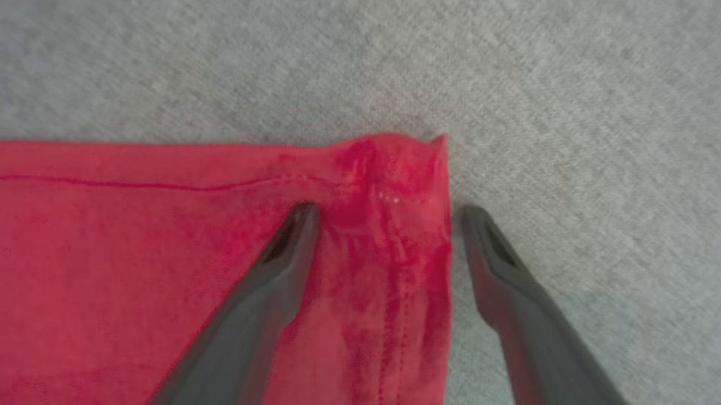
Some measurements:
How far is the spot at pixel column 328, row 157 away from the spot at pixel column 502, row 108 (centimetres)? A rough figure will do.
about 4 cm
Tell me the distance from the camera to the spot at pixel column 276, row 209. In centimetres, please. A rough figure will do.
about 9 cm
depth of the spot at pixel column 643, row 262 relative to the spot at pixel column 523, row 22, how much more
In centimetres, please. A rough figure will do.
about 2 cm
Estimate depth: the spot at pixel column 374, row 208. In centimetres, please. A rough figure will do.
about 9 cm
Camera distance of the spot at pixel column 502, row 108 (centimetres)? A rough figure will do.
about 9 cm
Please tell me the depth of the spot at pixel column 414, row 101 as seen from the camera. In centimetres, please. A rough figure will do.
about 9 cm
